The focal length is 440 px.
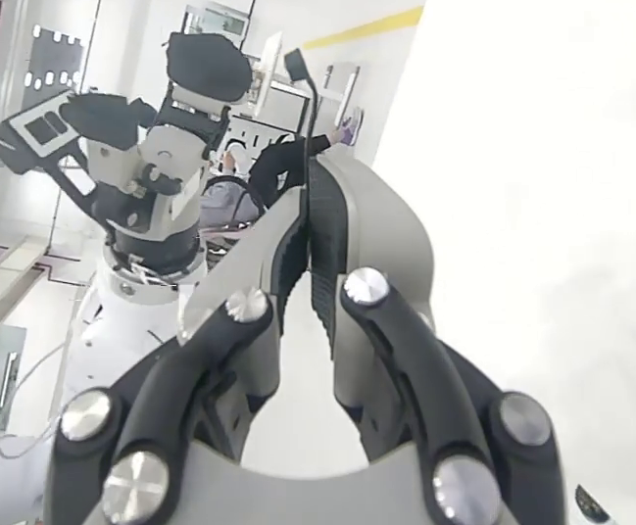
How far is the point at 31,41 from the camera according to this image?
237.54 inches

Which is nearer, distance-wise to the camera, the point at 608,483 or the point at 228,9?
the point at 608,483

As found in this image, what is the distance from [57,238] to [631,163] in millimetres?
7579

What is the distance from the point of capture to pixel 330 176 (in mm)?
112

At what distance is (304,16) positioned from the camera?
462.9cm

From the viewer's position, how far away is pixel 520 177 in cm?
40.6

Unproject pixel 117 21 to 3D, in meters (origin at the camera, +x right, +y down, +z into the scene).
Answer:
(-3.165, -3.799, 6.156)

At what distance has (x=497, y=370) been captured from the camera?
40.3cm

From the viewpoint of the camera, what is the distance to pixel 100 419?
0.075m

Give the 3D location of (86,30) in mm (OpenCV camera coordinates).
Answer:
(-3624, -3627, 6142)

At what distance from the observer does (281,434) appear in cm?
290.1

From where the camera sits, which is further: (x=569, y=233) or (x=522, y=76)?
(x=522, y=76)

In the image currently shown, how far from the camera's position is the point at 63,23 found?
6.063 m

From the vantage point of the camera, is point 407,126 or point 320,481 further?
point 407,126

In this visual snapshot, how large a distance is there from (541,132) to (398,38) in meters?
2.273

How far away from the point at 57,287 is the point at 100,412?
24.919 feet

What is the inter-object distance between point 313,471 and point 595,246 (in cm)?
228.8
